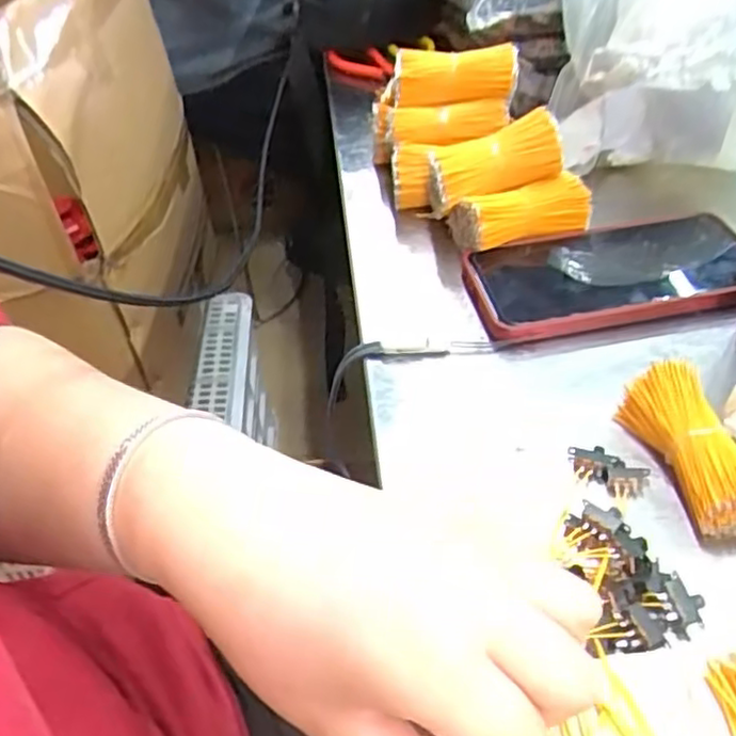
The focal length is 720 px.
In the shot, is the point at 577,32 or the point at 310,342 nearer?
the point at 577,32

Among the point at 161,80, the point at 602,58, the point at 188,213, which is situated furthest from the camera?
the point at 188,213

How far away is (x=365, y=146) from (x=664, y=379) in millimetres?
321

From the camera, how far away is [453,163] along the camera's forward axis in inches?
17.44

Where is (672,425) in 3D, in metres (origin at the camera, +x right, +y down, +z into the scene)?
(0.137, 0.026, 0.322)

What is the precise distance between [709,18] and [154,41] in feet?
1.989

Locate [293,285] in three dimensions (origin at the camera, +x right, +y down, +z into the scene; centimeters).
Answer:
(-16.3, -18.1, 157.5)

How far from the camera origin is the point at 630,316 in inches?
15.75

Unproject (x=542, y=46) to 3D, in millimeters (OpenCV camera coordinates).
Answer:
(137, -253, 563)

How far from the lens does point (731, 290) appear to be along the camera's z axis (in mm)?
403

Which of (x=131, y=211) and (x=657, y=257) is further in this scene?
(x=131, y=211)

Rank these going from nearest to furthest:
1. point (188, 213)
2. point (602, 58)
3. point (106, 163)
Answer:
point (602, 58)
point (106, 163)
point (188, 213)

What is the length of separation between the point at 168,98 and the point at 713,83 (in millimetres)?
595

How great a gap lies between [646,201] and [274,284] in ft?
3.696

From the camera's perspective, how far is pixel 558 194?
44.6cm

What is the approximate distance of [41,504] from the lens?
27.4cm

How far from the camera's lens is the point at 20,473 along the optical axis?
27.7 centimetres

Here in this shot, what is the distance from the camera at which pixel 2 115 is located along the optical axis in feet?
1.912

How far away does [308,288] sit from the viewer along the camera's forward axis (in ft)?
5.119

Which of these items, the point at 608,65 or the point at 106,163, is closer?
the point at 608,65

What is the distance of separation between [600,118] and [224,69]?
2.635 ft

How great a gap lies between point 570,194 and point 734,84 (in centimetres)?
12.7

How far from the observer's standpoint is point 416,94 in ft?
1.613
